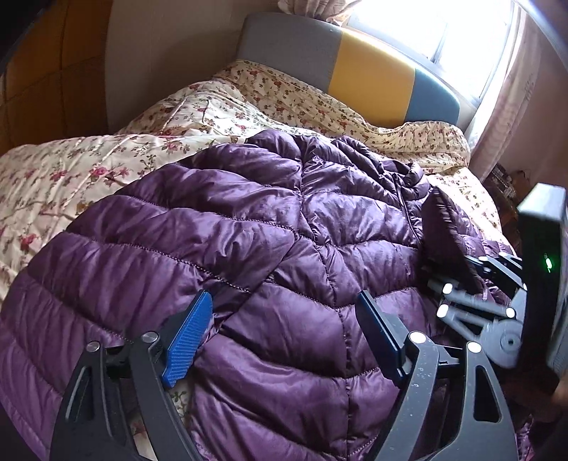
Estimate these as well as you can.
Query: 50 inches — is pixel (335,93) closer than that to the camera?
(A) Yes (B) No
Result: A
Query: 5.4 inches — is pixel (357,199) closer than that to the camera?
(A) No (B) Yes
Result: A
Query: 10 inches — is pixel (387,245) closer than that to the camera?
(A) No (B) Yes
Result: B
Query: 20 inches — is pixel (447,175) closer than that to the camera?
(A) No (B) Yes
Result: A
Query: 15 inches — is pixel (426,80) closer than that to the camera?
(A) No (B) Yes
Result: A
Query: 20 inches — is pixel (345,173) closer than that to the camera?
(A) Yes (B) No
Result: A
Query: Find the distance between pixel (240,172) and the camera.
(A) 3.9 inches (B) 7.3 inches (C) 1.1 inches (D) 2.1 inches
Result: B
Query: How far do you reckon pixel (345,173) is from pixel (240,172)?
(A) 4.8 inches (B) 9.1 inches
Result: A
